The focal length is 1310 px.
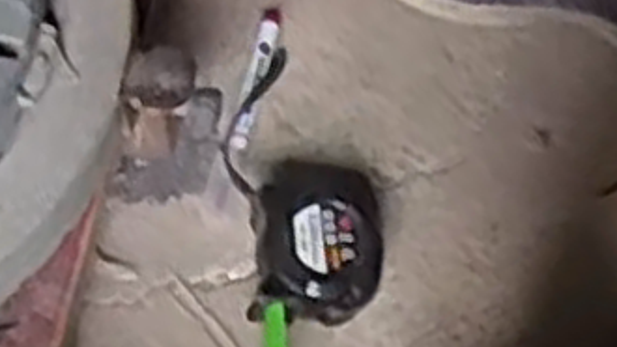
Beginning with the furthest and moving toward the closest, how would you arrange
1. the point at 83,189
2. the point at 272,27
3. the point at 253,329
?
the point at 272,27 > the point at 253,329 > the point at 83,189

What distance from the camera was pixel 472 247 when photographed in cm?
72.7

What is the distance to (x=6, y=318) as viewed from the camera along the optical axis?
0.65 meters

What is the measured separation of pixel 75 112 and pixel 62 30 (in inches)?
1.73

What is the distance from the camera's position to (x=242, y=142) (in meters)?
0.73

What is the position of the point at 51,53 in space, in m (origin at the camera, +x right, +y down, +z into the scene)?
(-0.126, -0.059, 0.633)

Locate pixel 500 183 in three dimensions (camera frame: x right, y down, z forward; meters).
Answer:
(0.106, 0.005, 0.742)

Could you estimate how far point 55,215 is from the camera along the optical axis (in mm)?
616

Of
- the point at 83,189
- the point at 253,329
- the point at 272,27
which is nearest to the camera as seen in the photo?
the point at 83,189

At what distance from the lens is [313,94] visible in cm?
74.9

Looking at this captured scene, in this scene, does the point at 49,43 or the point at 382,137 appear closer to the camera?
the point at 49,43

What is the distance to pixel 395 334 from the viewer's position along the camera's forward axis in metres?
0.70

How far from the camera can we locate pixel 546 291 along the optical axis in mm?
719

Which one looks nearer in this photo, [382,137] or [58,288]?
[58,288]

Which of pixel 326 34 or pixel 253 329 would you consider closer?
pixel 253 329

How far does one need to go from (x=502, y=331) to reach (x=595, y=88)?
15.8 centimetres

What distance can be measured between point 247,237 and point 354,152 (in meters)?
0.08

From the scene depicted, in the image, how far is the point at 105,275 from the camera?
694mm

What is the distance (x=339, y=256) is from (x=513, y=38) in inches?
7.53

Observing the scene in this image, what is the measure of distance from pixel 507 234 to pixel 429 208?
0.04 meters

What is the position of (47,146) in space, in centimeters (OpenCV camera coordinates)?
(-12.6, -1.3, 62.6)

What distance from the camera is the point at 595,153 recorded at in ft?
2.48

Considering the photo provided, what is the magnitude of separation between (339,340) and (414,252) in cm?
6.6
